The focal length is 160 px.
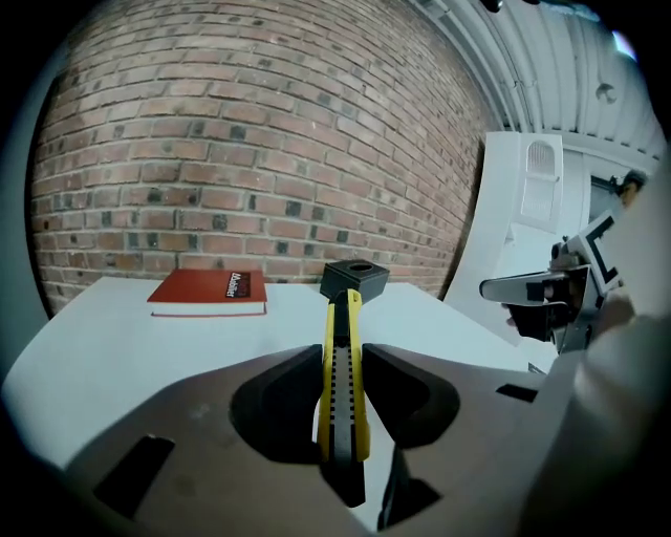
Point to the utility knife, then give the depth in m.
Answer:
[343, 358], 0.101 m

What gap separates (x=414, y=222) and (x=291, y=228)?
541 mm

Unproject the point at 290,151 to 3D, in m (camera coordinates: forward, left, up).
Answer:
(0.351, 0.124, 0.307)

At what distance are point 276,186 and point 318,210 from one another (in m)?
0.136

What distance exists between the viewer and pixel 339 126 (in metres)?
0.373

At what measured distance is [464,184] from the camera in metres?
0.779

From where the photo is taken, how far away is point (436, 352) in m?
0.302

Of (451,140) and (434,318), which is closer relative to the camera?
(434,318)

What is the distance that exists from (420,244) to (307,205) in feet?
1.976

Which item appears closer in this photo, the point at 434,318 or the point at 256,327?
the point at 256,327

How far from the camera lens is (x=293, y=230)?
43.6 cm

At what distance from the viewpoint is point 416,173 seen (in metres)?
0.570

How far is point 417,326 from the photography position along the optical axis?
0.395m

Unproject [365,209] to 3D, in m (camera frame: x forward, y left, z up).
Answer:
(0.523, -0.094, 0.205)

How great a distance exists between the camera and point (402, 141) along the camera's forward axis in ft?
1.580

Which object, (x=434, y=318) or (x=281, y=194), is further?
(x=434, y=318)

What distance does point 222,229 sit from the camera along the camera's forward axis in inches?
13.58

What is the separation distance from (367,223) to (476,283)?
2.919 feet
